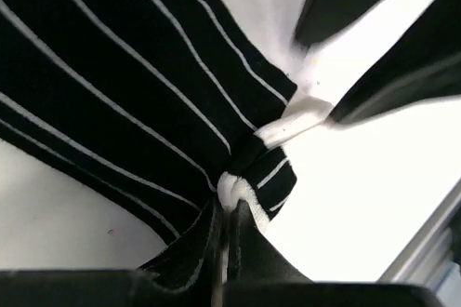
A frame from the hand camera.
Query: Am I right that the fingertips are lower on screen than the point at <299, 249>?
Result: No.
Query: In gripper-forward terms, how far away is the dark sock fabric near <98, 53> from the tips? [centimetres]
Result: About 1.7 centimetres.
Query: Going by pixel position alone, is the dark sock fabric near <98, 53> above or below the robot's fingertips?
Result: Above.
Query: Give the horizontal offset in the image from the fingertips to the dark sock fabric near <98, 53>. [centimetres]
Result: Left 4.0 centimetres.
